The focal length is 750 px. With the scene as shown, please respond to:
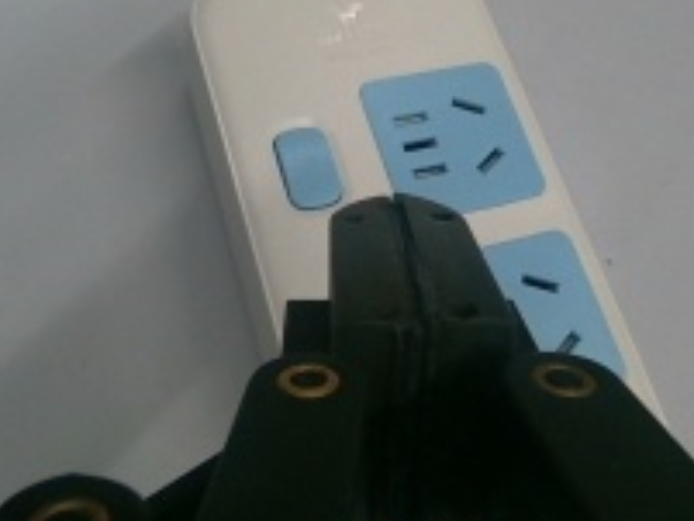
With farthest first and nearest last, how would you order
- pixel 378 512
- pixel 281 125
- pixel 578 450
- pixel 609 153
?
pixel 609 153 > pixel 281 125 > pixel 378 512 > pixel 578 450

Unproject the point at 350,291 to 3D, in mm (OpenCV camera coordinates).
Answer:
(0, 3, 85)

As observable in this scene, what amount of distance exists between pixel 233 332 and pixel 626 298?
3.93 inches

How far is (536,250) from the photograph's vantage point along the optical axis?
0.520ft

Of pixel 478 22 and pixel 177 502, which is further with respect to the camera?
pixel 478 22

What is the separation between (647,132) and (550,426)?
16.7 cm

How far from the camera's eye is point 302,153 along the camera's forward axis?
0.15 meters

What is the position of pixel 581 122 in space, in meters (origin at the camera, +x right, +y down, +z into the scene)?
(0.065, -0.039, 0.208)

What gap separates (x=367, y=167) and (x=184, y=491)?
100mm

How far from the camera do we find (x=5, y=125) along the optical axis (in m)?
0.17

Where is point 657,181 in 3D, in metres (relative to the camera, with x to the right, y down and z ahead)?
(0.085, -0.022, 0.207)

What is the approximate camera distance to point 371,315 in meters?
0.08

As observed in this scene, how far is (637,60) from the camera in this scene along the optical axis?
0.22 metres

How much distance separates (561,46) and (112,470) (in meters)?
0.16

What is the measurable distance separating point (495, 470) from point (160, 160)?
12.6cm

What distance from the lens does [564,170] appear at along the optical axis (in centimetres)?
20.2

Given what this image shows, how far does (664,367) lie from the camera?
190 mm

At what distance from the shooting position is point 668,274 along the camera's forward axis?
0.651 ft

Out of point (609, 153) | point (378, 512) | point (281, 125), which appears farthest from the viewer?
point (609, 153)

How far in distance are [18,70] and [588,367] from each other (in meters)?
0.16

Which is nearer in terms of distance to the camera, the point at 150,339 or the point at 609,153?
the point at 150,339

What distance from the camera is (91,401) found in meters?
0.16

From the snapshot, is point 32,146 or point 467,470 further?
point 32,146
